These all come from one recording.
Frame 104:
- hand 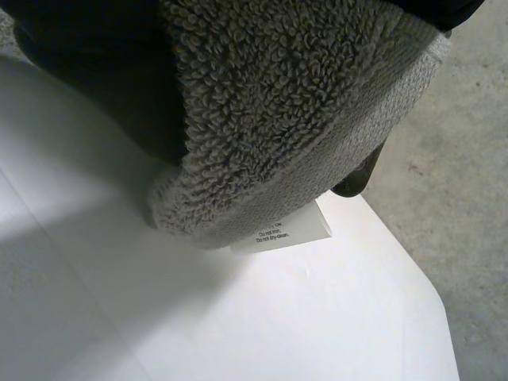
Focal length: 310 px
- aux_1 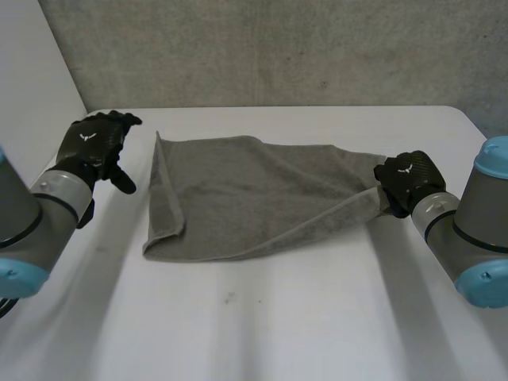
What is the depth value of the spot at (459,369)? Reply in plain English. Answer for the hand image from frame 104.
62.7 cm, roughly.
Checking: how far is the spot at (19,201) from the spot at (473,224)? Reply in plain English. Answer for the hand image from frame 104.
The distance is about 64.9 cm.
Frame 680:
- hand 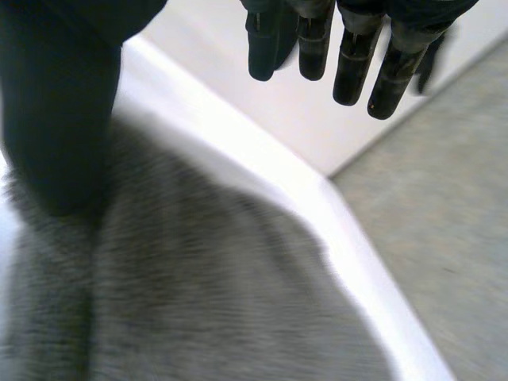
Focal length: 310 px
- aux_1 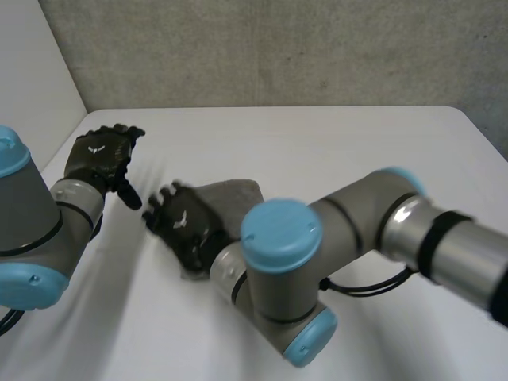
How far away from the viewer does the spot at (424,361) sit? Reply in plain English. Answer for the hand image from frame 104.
37.6 cm.
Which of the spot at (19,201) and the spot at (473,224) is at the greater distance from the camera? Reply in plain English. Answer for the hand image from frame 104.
The spot at (473,224), it's more distant.
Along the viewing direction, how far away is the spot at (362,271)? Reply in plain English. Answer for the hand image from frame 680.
I'd say 52.7 cm.
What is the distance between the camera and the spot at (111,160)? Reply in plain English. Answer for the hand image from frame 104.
19.6 cm or so.
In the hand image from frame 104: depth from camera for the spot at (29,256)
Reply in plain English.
I'd say 14.0 cm.
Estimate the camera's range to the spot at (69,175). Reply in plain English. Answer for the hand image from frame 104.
17.3 cm, roughly.
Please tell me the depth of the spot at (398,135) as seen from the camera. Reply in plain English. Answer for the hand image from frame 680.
Close to 77.1 cm.
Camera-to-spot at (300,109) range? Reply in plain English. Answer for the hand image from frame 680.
I'd estimate 67.8 cm.
